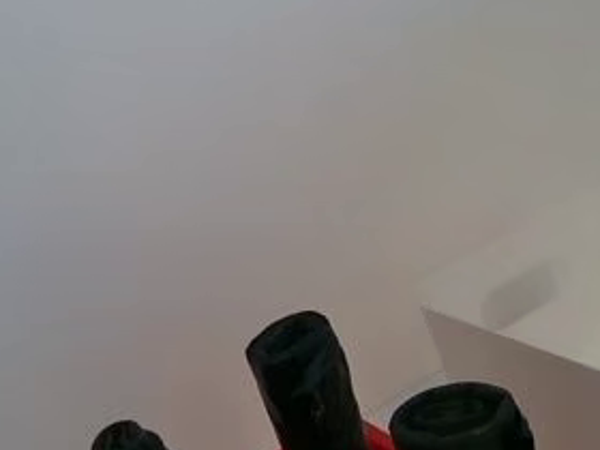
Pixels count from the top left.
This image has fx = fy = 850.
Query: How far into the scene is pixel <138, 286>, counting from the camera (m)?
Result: 0.518
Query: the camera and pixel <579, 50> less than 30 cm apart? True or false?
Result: False
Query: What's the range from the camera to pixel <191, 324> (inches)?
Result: 21.3
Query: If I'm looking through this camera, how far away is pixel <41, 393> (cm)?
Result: 49.4
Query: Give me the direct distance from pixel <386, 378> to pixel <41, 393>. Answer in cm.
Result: 25.7
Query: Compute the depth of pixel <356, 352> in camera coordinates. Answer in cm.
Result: 61.2
